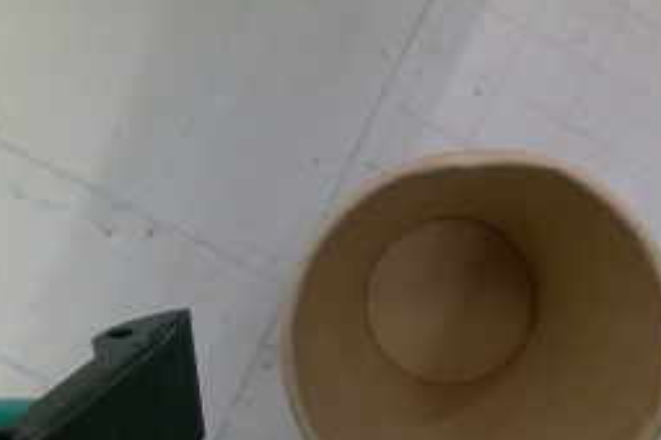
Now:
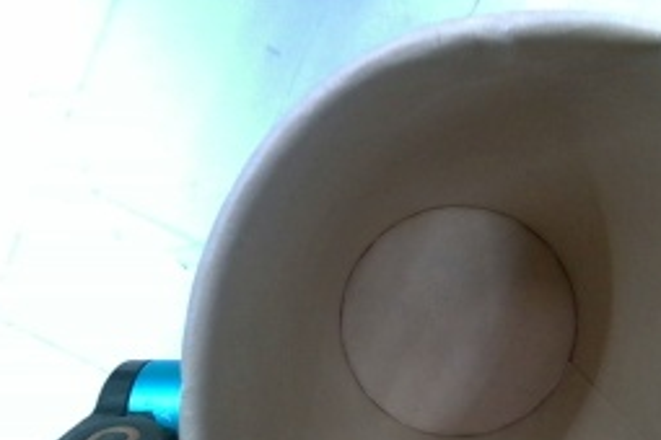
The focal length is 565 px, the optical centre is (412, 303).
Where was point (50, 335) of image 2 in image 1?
out of view
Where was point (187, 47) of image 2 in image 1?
out of view
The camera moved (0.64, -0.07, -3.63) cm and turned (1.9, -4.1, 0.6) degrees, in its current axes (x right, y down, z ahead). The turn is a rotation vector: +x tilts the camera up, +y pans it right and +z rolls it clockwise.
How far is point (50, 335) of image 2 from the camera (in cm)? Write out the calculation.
In image 1: out of view, so can't triangulate
Depth ≈ 22.6 cm
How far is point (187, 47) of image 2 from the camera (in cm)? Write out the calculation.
In image 1: out of view, so can't triangulate
Depth ≈ 21.4 cm
